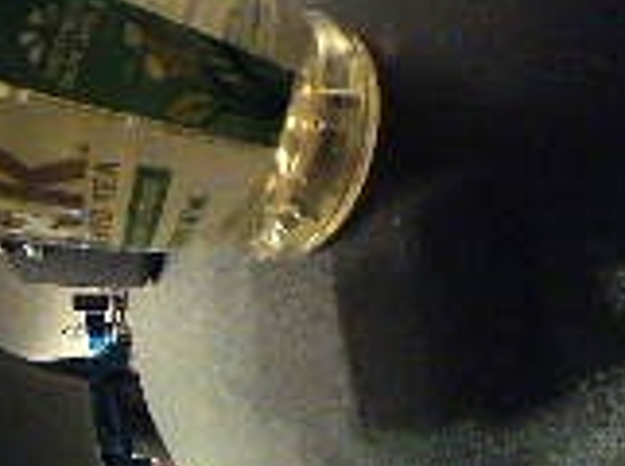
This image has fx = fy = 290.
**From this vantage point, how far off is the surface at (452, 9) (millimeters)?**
59 mm, roughly.

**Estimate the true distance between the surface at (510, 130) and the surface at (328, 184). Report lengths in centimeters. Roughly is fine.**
I'd say 5 cm.

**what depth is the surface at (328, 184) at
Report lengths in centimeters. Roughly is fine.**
Estimated at 8 cm.

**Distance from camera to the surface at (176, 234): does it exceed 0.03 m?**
Yes

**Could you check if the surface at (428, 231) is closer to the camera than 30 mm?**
No

